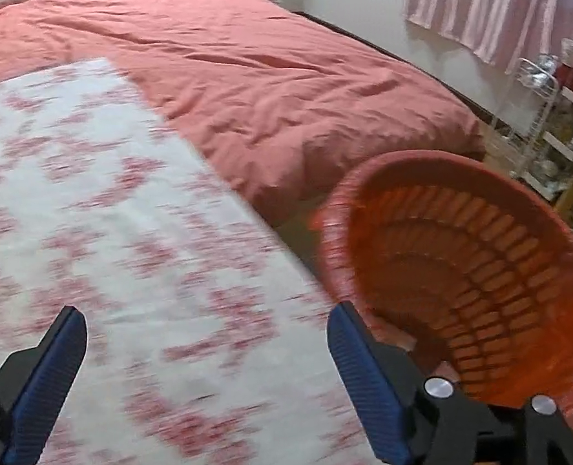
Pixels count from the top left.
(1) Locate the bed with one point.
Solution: 210,65
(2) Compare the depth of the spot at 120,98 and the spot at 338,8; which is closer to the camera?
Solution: The spot at 120,98.
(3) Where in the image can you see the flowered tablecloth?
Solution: 94,200
